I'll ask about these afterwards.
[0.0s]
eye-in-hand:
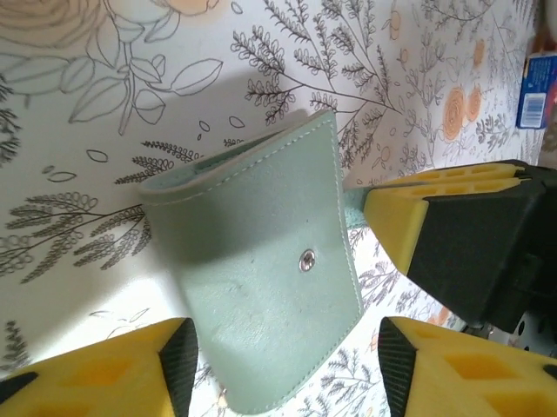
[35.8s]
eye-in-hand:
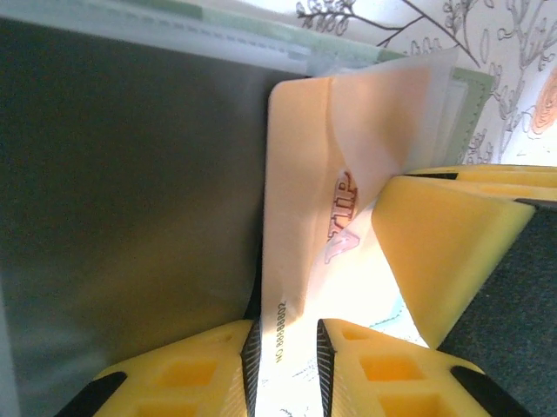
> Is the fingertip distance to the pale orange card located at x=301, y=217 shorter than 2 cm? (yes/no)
no
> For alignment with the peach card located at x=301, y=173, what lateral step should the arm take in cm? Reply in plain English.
Around 0.3 cm to the right.
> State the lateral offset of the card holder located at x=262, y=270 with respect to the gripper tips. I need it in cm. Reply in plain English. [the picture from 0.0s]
Looks like 0.8 cm to the left.
